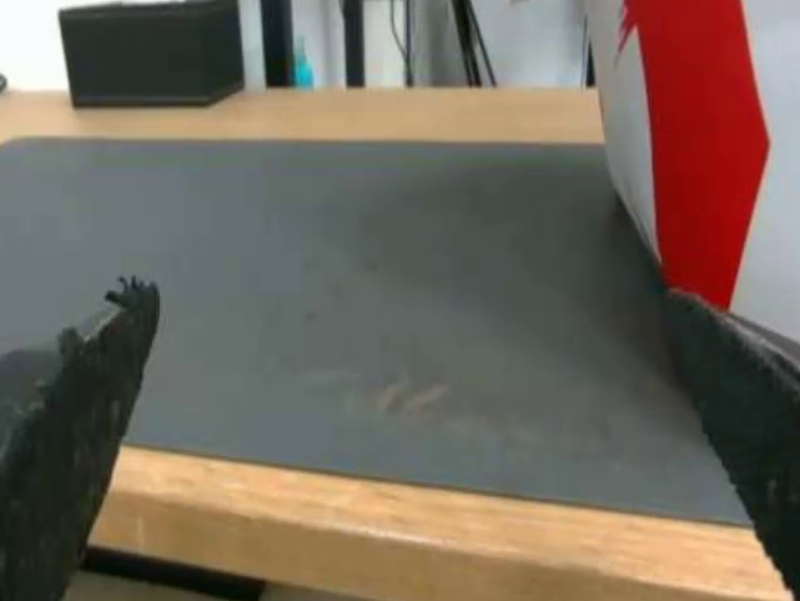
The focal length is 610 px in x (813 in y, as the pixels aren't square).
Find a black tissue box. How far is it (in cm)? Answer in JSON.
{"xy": [135, 55], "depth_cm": 77.2}
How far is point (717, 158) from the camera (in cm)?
21.9
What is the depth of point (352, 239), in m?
0.399
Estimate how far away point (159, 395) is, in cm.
27.5
